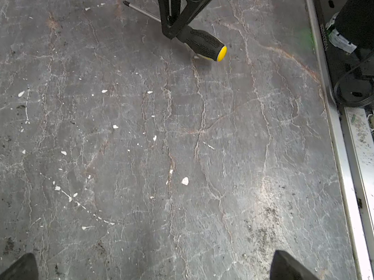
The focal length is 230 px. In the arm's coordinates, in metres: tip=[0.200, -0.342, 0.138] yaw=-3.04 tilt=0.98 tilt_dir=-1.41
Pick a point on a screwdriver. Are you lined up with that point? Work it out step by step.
Screwdriver: pixel (204, 42)
Spot straight below the gripper: (163, 274)
Offset right in the picture ≈ 0.055 m
Offset up in the picture ≈ 0.223 m
Picture right, in the arm's axes = (cos(yaw), sin(yaw)) = (cos(-3.04), sin(-3.04)) = (-0.995, -0.101)
Picture up, in the arm's axes = (-sin(yaw), cos(yaw)) = (0.101, -0.995)
Move = offset right · picture right + offset up · picture up = 0.055 · (-0.995, -0.101) + 0.223 · (0.101, -0.995) = (-0.032, -0.227) m
New position = tip + move = (0.200, -0.342) + (-0.032, -0.227) = (0.168, -0.569) m
Length of the move = √((-0.032)² + (-0.227)²) = 0.229 m
Lined up (within 0.02 m)? 0.229 ≥ 0.02, so no
